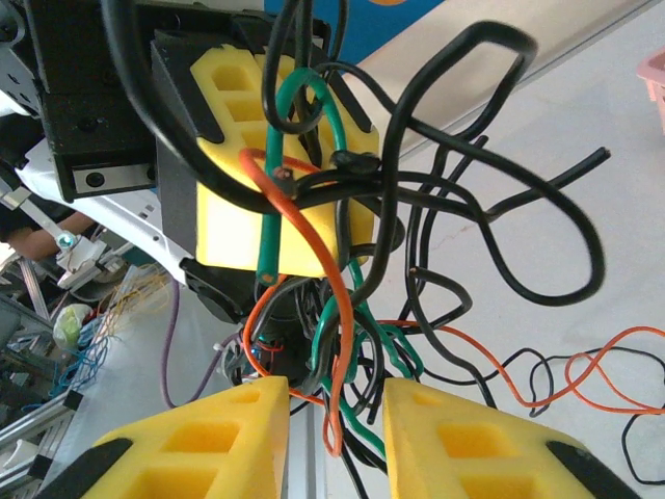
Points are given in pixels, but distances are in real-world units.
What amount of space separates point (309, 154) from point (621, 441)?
10.34 inches

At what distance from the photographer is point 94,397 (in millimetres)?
697

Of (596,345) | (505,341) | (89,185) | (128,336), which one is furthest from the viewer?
(128,336)

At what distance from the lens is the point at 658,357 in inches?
10.04

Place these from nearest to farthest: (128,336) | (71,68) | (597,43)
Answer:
(71,68) < (597,43) < (128,336)

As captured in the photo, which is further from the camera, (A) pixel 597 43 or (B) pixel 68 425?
(B) pixel 68 425

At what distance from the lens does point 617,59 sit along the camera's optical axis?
0.467m

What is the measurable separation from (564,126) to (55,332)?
12.184 ft

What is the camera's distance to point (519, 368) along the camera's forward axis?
0.303 metres

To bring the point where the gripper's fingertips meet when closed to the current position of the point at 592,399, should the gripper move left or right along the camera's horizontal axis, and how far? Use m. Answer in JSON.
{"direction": "right", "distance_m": 0.168}

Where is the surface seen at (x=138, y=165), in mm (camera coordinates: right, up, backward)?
(-67, 29, -142)

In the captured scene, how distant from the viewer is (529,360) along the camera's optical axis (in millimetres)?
302

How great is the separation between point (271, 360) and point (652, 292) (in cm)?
35.9

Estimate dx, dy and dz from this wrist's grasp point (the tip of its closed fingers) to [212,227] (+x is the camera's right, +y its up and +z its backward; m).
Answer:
(-0.029, 0.039, -0.002)

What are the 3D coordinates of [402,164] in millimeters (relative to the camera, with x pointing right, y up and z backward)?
(106, 125, -600)

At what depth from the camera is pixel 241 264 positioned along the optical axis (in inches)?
4.00

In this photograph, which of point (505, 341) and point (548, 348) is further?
point (505, 341)

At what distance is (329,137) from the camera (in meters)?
0.107

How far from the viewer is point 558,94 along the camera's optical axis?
490 millimetres

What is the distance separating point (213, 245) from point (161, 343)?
0.651 m

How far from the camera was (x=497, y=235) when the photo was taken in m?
0.401

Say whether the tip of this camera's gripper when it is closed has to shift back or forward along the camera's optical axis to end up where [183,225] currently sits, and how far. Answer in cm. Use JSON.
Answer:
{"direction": "forward", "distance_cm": 1.8}

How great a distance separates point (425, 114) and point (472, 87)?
0.268ft

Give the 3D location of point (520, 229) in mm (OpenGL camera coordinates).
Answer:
(181, 19, -389)

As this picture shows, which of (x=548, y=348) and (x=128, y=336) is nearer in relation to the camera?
(x=548, y=348)

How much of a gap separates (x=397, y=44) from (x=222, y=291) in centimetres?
44.8

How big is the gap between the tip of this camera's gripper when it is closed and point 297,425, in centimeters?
32.9
